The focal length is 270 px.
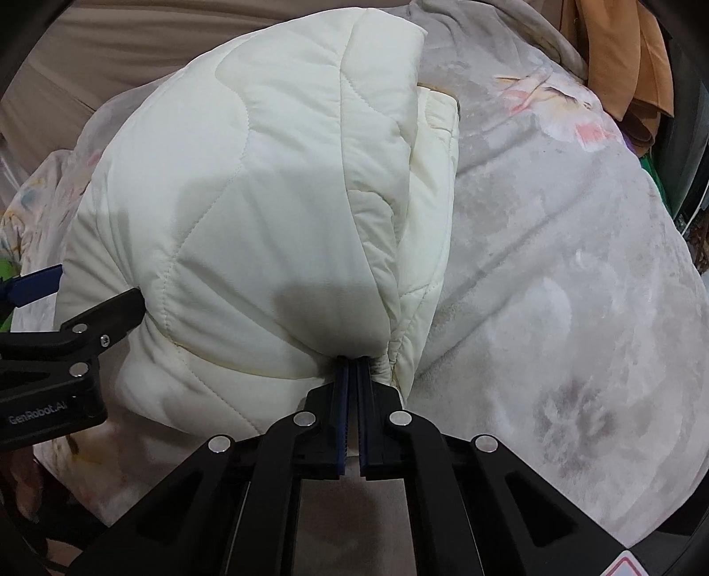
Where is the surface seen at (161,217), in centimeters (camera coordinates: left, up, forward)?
(7.8, 3.2, 8.6)

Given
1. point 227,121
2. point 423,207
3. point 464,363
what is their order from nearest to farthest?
point 227,121 → point 423,207 → point 464,363

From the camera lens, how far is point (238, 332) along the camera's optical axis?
0.097 meters

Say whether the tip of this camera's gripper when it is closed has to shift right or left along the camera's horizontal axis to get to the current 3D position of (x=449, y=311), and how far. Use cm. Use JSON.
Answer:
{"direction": "right", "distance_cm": 5.1}

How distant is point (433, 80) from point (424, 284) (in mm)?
303

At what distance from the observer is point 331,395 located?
3.54 inches

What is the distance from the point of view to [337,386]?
0.304 feet

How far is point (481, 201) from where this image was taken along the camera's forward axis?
0.568ft

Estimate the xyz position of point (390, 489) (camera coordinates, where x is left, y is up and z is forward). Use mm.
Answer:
(-17, -97, 116)

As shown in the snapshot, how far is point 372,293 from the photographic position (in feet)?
0.313

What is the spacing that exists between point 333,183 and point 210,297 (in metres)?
0.060

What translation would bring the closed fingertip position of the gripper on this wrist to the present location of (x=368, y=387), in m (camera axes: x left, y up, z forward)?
(-0.003, 0.006, -0.038)

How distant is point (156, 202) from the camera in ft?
0.281

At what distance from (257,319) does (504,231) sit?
160 millimetres

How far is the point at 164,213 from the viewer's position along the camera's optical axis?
3.38 inches

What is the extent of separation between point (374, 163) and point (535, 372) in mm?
135

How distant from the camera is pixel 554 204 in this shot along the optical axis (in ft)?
0.545

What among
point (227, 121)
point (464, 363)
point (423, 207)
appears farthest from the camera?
point (464, 363)

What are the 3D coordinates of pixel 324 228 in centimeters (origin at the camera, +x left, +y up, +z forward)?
(1.1, 2.3, 9.0)

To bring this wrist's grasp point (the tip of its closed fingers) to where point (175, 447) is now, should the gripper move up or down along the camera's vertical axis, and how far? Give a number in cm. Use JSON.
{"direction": "down", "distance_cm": 6.1}

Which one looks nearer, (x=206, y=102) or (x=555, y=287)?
(x=206, y=102)

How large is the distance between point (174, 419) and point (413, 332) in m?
0.123

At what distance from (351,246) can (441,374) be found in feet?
0.281

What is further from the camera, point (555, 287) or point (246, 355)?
point (555, 287)

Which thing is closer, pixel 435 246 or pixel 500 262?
pixel 435 246

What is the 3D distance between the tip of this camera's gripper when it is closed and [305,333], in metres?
0.043

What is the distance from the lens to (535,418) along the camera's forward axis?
0.118m
